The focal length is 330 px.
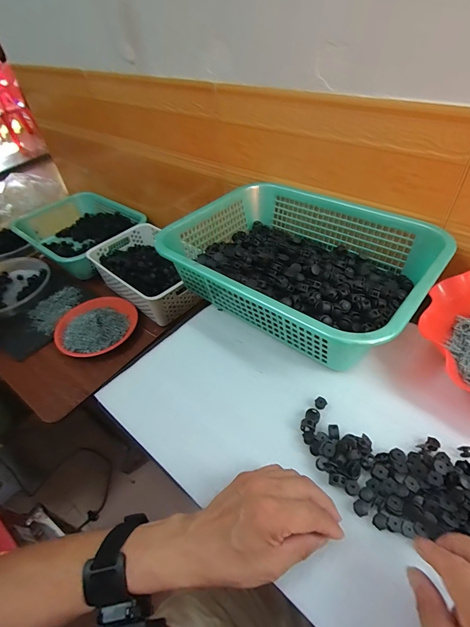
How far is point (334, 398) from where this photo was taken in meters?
0.419

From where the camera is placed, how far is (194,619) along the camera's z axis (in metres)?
0.392

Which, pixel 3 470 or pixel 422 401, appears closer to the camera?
pixel 422 401

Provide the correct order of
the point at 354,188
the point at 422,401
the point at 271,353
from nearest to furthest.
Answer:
the point at 422,401
the point at 271,353
the point at 354,188

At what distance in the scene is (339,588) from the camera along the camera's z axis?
293 mm

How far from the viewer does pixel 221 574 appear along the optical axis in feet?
0.873

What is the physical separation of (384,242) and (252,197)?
0.868ft

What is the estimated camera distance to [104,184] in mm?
1134

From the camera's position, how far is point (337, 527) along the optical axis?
0.285 meters

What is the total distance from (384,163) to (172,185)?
90.4cm

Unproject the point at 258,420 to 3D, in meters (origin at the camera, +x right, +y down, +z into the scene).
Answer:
(0.030, 0.134, 0.415)

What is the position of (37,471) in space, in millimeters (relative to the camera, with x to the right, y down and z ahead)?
(-645, 515, 1080)

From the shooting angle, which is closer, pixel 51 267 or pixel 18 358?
pixel 18 358

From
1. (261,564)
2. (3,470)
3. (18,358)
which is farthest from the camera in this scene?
(3,470)

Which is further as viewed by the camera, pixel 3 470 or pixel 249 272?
pixel 3 470

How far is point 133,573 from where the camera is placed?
0.274 m

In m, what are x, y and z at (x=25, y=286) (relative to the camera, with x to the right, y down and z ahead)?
(-0.616, -0.081, 0.975)

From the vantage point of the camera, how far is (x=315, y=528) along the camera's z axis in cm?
27.3

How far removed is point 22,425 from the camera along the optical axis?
98.8cm

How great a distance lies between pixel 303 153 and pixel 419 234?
9.98 inches

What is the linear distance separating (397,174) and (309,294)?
25.5 centimetres

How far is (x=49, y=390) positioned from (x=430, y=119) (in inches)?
33.20

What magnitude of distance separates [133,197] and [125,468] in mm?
947
